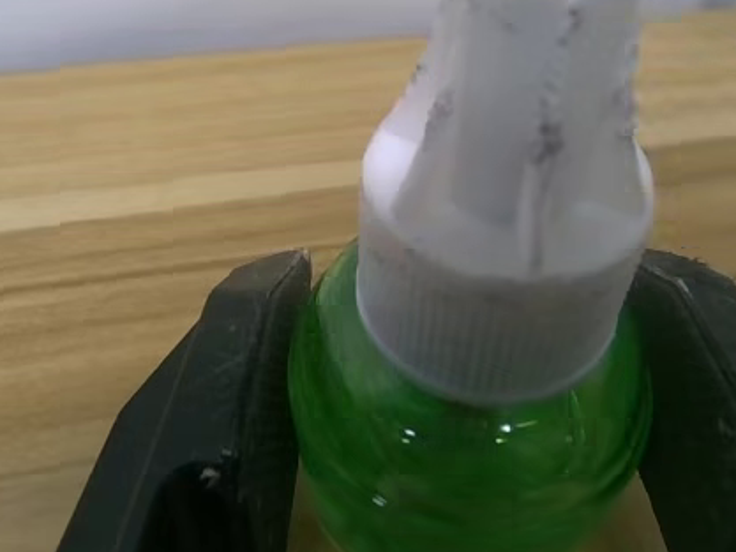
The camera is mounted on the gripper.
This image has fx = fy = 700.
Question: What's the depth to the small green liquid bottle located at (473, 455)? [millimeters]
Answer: 66 millimetres

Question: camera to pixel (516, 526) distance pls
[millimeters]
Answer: 69 millimetres

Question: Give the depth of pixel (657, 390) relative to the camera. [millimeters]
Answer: 74 millimetres

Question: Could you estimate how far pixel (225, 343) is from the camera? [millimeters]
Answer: 69 millimetres

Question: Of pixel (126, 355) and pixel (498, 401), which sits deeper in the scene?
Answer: pixel (126, 355)

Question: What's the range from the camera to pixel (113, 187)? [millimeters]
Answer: 135 millimetres

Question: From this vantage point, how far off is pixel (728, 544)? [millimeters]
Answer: 65 millimetres

